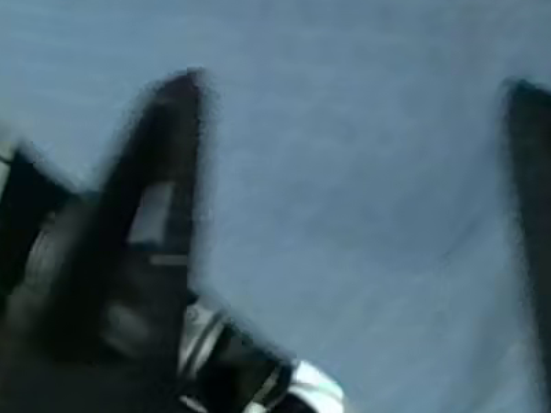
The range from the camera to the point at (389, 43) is 16.5cm.
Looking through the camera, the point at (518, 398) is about 17.7cm away.
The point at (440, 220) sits 17.2cm from the camera.
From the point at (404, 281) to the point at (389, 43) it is 4.8cm.
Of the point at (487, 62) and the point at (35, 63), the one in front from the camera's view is the point at (487, 62).
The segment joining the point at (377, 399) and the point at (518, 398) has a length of 3.1cm.
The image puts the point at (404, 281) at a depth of 17.9cm.
